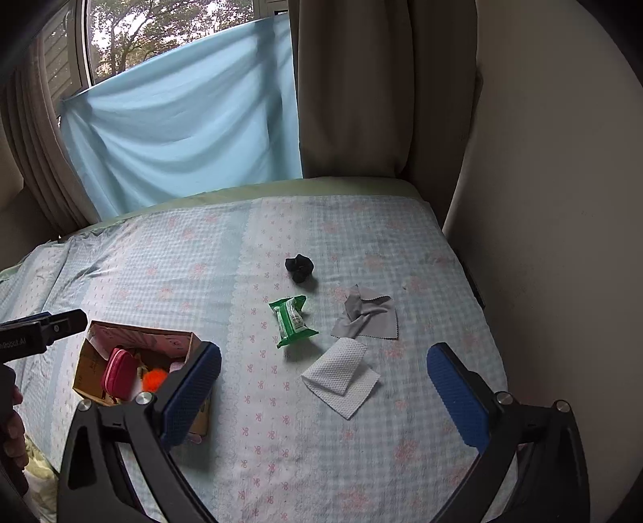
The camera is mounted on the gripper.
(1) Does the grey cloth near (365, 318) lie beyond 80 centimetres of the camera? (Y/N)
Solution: N
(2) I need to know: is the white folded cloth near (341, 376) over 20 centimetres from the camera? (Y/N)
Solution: Y
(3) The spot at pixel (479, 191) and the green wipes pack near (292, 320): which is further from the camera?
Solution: The spot at pixel (479, 191)
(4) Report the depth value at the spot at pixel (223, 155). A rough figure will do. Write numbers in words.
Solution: Ninety-one centimetres
